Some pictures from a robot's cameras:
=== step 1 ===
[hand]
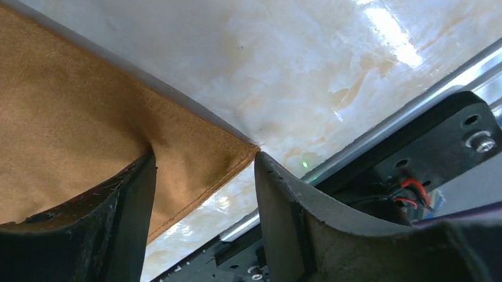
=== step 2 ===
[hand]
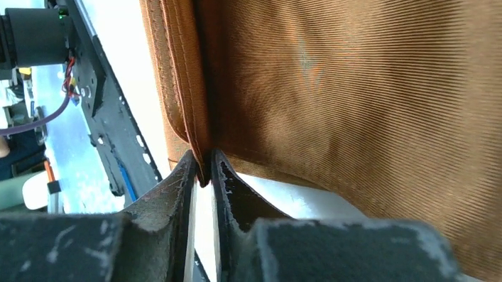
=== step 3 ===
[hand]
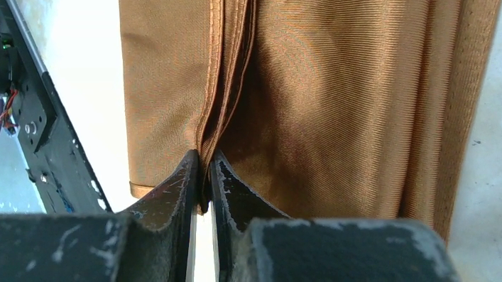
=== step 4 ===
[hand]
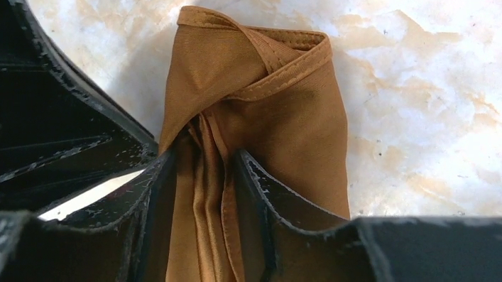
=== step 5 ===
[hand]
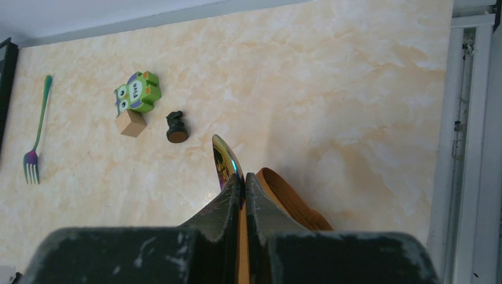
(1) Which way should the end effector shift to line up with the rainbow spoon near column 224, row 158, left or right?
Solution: left
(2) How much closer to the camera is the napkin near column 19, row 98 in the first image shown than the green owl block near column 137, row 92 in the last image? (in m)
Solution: 0.224 metres
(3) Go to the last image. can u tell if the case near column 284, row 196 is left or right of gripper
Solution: right
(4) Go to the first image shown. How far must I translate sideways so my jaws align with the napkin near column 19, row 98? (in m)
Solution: 0.070 metres left
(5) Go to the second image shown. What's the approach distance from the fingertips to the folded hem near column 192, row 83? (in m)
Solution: around 0.023 metres
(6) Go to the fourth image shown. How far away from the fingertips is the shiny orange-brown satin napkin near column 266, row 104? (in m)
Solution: around 0.039 metres
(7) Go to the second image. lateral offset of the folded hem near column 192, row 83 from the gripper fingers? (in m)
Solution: 0.006 metres left
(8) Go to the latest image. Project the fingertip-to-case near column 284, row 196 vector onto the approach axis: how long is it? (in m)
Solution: around 0.026 metres
